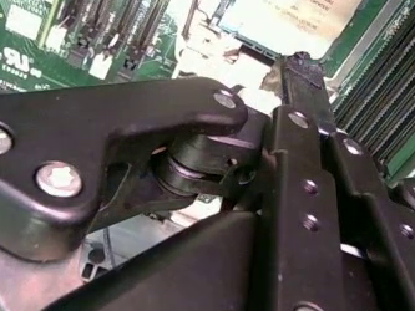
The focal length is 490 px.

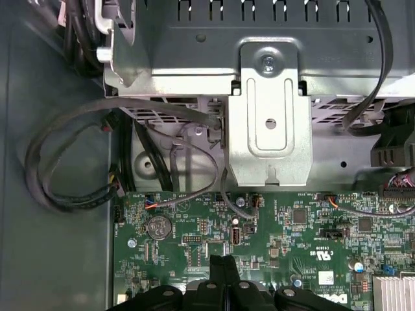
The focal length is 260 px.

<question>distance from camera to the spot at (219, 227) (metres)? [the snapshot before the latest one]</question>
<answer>0.084 meters</answer>
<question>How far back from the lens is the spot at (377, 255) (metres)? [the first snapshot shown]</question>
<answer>0.090 meters</answer>
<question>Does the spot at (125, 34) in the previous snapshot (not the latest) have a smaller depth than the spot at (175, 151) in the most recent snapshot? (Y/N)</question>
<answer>Y</answer>
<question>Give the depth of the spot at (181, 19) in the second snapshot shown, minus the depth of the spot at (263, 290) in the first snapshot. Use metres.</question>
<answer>0.082 meters</answer>
